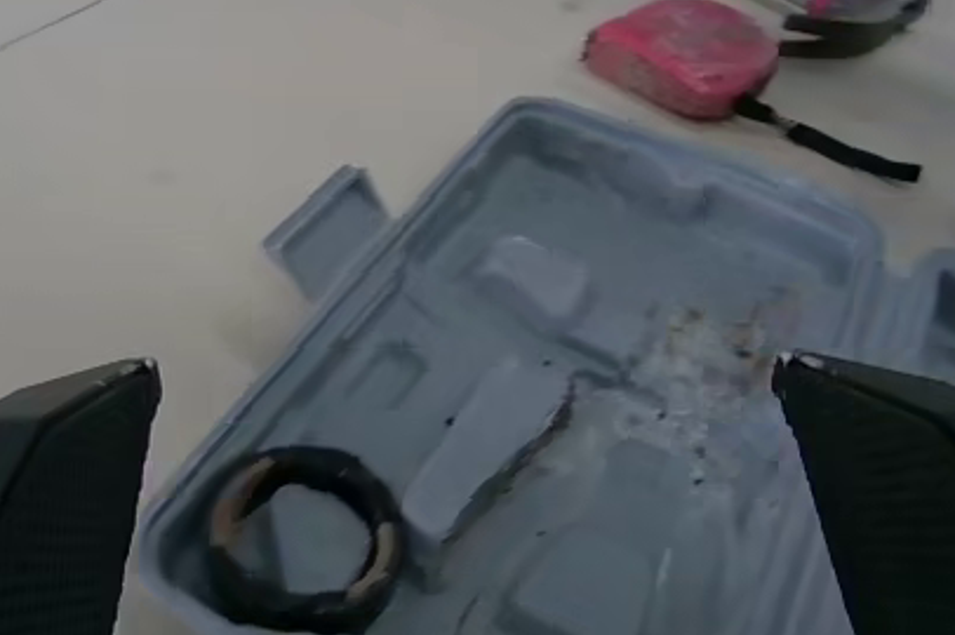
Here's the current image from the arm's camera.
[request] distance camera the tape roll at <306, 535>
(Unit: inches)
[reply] 7.4
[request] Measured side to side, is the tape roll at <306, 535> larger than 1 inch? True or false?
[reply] True.
